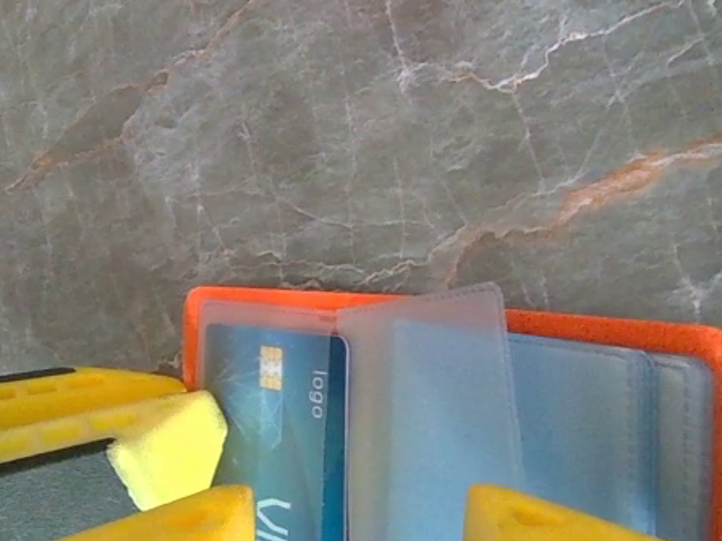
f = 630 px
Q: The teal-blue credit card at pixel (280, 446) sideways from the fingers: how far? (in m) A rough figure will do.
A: 0.02 m to the left or so.
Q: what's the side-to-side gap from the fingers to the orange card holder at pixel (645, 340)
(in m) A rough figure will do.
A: About 0.05 m to the right, I think.
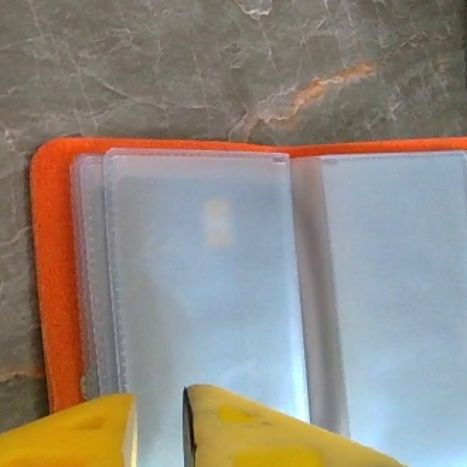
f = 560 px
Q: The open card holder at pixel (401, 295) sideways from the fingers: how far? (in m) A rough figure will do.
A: 0.07 m to the right or so.
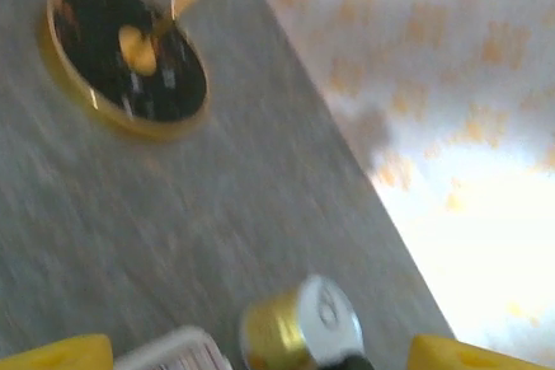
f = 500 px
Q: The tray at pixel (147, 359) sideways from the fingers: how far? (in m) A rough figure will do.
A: 0.06 m to the left or so.
